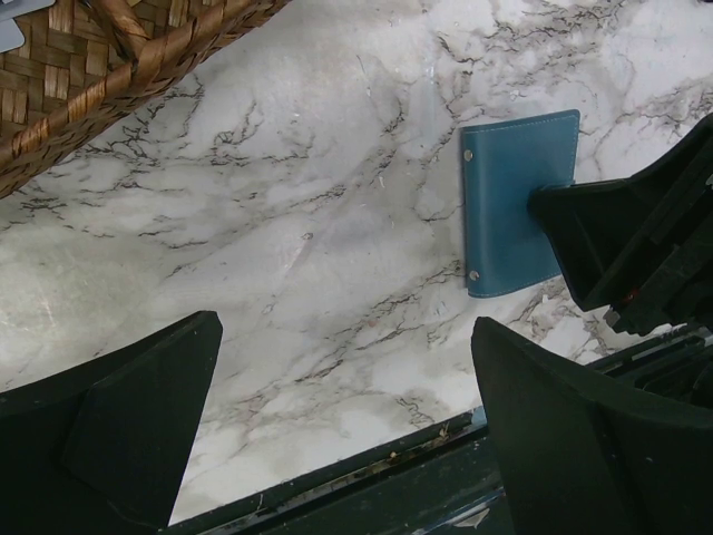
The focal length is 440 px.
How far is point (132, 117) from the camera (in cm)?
18.3
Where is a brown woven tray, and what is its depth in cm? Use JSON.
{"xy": [95, 58], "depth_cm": 17.0}
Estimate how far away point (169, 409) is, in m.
0.112
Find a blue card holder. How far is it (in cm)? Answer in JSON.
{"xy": [514, 158], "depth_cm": 25.6}
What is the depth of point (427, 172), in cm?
25.2
